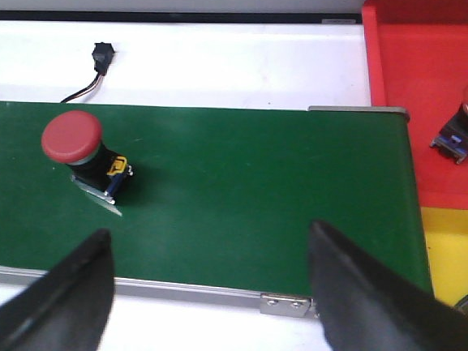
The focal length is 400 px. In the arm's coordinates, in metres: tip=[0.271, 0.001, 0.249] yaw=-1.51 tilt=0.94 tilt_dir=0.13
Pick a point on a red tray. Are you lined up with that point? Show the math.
Red tray: at (419, 83)
Spot straight below the gripper: (240, 338)
Error right in the picture ≈ 0.191 m
Error up in the picture ≈ 0.236 m
Picture right, in the arm's axes = (cos(yaw), sin(yaw)) = (cos(-1.51), sin(-1.51)) = (0.061, -0.998)
Picture up, in the arm's axes = (-sin(yaw), cos(yaw)) = (0.998, 0.061)
Move = error right × picture right + error up × picture up = 0.191 × (0.061, -0.998) + 0.236 × (0.998, 0.061) = (0.247, -0.176) m
New position = tip + move = (0.271, 0.001) + (0.247, -0.176) = (0.518, -0.175) m
Length of the move = √(0.247² + (-0.176)²) = 0.303 m
Lined up (within 0.02 m)? 0.303 ≥ 0.02, so no
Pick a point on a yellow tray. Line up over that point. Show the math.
Yellow tray: at (444, 246)
Spot straight below the gripper: (240, 338)
Error right in the picture ≈ 0.167 m
Error up in the picture ≈ 0.073 m
Picture right, in the arm's axes = (cos(yaw), sin(yaw)) = (cos(-1.51), sin(-1.51)) = (0.061, -0.998)
Picture up, in the arm's axes = (-sin(yaw), cos(yaw)) = (0.998, 0.061)
Move = error right × picture right + error up × picture up = 0.167 × (0.061, -0.998) + 0.073 × (0.998, 0.061) = (0.083, -0.162) m
New position = tip + move = (0.271, 0.001) + (0.083, -0.162) = (0.354, -0.161) m
Length of the move = √(0.083² + (-0.162)²) = 0.182 m
Already lined up (within 0.02 m)? 0.182 ≥ 0.02, so no
